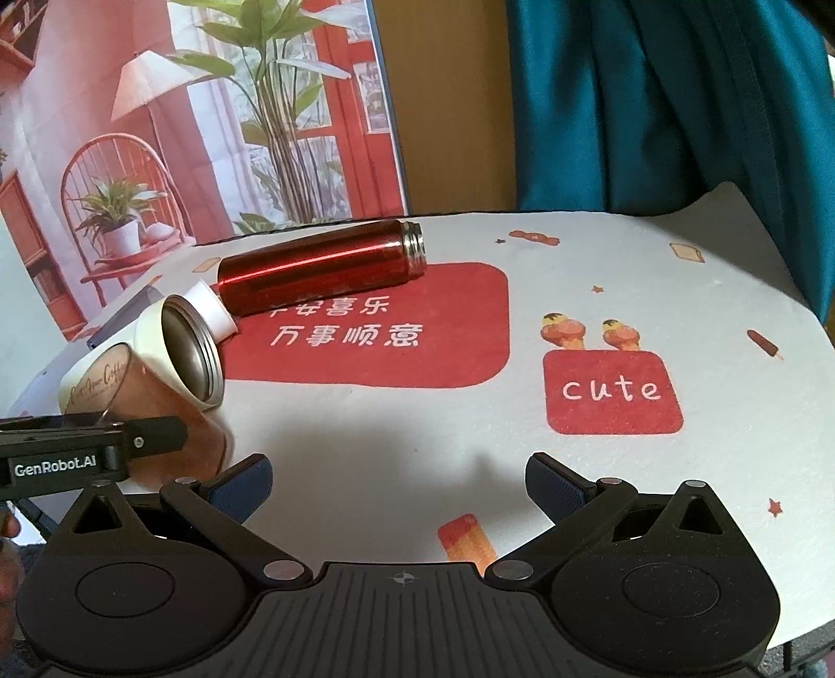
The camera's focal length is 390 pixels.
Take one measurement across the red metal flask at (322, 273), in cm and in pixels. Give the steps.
Physical size ≈ 6.1 cm
Edge pixels: (314, 235), (327, 297)
Size in pixels = √((327 − 314)² + (297 − 235)²) = 63 px
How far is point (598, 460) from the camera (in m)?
0.194
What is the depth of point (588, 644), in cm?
3.7
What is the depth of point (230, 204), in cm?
74.1
